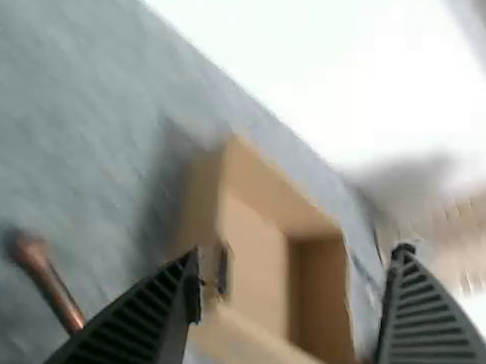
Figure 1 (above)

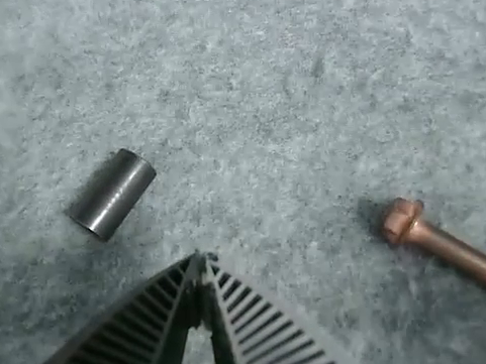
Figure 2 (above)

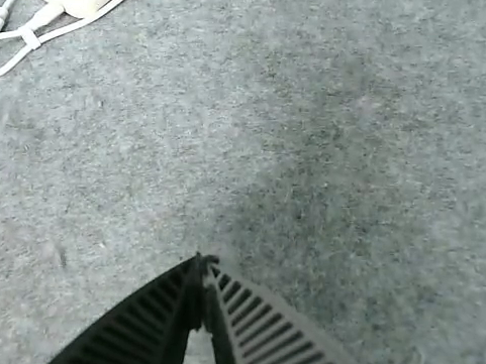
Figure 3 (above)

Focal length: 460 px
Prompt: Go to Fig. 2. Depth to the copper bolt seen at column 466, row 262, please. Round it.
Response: Looks like 16 centimeters.

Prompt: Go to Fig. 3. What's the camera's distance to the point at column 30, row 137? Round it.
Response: Estimated at 22 centimeters.

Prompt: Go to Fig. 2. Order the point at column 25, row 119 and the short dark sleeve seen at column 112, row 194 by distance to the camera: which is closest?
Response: I'd say the short dark sleeve seen at column 112, row 194.

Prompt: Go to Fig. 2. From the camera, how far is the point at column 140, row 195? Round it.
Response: Around 18 centimeters.

